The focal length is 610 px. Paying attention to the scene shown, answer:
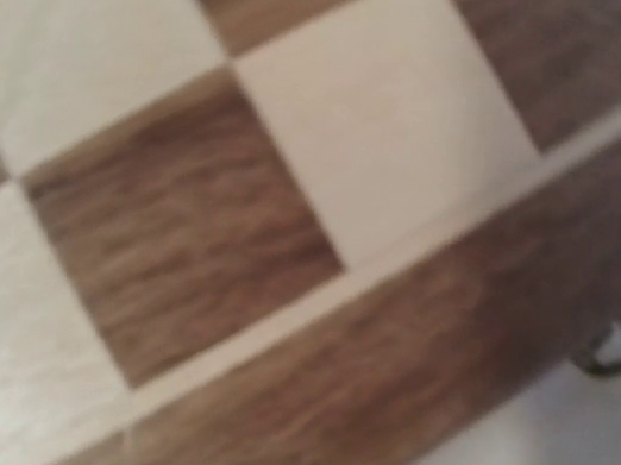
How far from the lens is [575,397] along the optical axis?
103 mm

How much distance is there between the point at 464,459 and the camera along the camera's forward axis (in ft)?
0.328

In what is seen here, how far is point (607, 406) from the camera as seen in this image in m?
0.104

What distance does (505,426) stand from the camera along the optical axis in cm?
10.1

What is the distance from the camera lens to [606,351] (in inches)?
4.11

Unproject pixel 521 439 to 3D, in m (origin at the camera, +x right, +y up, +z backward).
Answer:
(0.037, -0.037, -0.101)

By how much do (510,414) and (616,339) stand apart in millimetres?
25

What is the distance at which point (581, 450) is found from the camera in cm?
10.3

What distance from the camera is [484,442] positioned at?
0.101 meters

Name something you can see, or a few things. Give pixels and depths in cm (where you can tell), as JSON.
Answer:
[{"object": "board", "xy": [290, 182]}, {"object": "small metal latch", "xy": [618, 346], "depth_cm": 10.5}]

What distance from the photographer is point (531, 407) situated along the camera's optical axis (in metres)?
0.102

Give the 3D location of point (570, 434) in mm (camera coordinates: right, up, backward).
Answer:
(47, -37, -103)
